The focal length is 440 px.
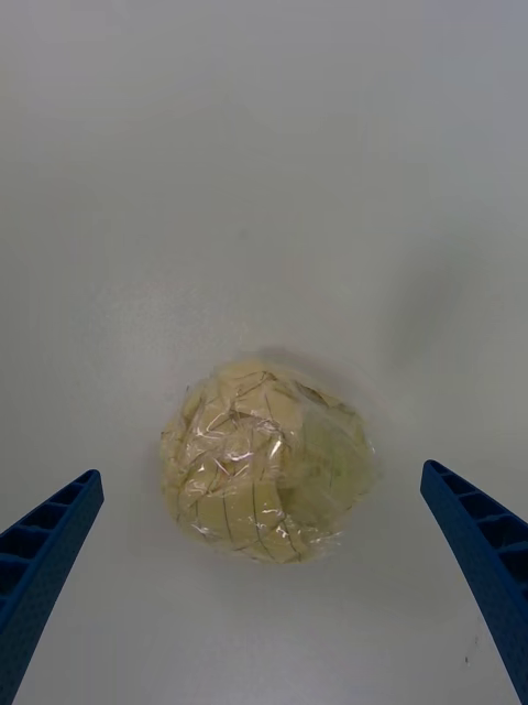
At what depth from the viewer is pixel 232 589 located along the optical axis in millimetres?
172

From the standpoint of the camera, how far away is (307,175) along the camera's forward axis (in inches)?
6.61

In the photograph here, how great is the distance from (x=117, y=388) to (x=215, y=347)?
0.042 meters

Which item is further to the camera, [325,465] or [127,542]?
[127,542]

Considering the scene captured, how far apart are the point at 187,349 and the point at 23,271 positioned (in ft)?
0.241

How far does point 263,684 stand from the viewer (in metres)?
0.173

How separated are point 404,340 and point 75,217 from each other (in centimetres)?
13.9

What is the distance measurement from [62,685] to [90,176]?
20.7cm

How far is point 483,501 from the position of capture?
0.372ft

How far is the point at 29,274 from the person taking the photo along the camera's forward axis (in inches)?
6.78

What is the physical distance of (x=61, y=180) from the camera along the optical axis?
17.1 centimetres

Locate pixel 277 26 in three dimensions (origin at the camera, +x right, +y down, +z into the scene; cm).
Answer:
(0.7, -12.8, 16.7)

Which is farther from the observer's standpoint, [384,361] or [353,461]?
[384,361]

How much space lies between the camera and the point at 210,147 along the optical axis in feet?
0.554

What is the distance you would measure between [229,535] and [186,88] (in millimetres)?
164

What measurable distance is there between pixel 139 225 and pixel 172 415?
76 millimetres

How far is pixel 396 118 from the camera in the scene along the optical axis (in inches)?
6.54

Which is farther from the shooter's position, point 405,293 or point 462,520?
point 405,293

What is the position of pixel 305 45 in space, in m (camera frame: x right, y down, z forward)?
(0.018, -0.121, 0.166)

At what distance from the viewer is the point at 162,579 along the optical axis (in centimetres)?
17.3

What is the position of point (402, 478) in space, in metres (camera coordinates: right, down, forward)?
(0.056, 0.048, 0.169)
